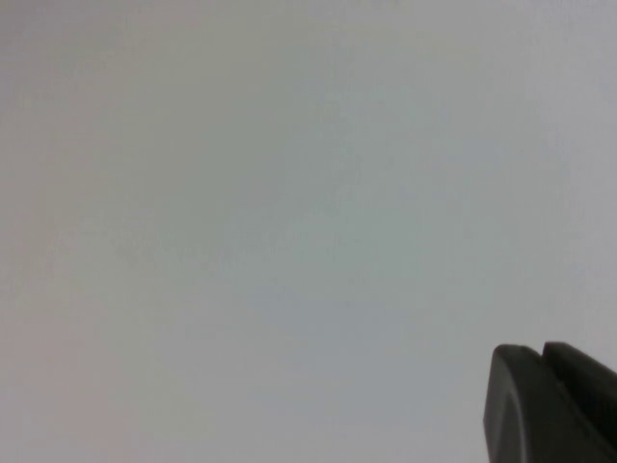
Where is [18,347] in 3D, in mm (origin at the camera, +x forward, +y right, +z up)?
(444, -219, -83)

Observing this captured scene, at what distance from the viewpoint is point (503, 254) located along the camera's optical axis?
45.1cm

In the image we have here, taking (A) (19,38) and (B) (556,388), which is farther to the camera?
(A) (19,38)

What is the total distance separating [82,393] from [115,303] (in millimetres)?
73

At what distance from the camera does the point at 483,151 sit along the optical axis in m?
0.446

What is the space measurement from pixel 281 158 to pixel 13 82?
20.2 cm

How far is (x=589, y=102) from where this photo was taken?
44.7 cm

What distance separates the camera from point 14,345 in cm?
44.3

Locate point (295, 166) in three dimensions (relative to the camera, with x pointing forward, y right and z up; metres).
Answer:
(0.441, -0.011, 0.053)

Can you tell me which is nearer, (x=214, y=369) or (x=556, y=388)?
(x=556, y=388)

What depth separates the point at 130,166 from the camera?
0.438 m

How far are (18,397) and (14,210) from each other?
0.141 meters

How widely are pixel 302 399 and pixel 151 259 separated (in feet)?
0.514

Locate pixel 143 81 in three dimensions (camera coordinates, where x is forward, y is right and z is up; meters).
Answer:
(0.433, -0.123, 0.114)

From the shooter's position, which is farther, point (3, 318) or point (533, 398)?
point (3, 318)

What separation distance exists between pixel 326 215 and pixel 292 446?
17.9 centimetres

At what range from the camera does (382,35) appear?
43.8 centimetres

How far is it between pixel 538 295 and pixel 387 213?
13.3 cm

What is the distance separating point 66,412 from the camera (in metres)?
0.447

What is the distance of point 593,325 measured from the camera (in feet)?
1.497

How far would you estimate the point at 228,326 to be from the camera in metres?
0.447
